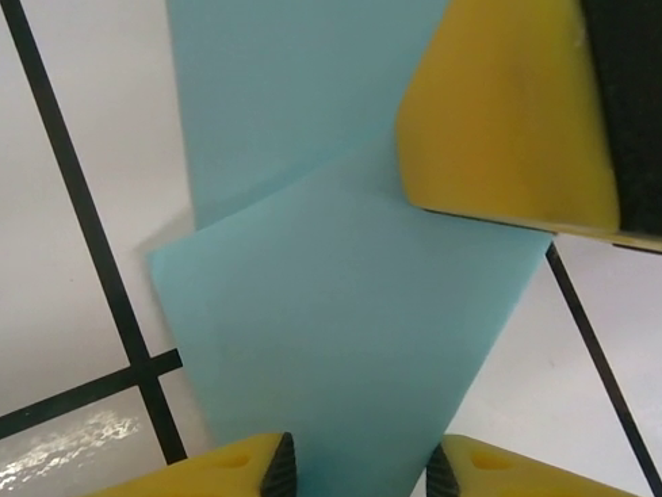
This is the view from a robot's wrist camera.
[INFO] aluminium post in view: no
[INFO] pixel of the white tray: no white tray in view
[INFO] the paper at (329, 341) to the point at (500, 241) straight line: 2 inches
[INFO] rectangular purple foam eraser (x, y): not visible
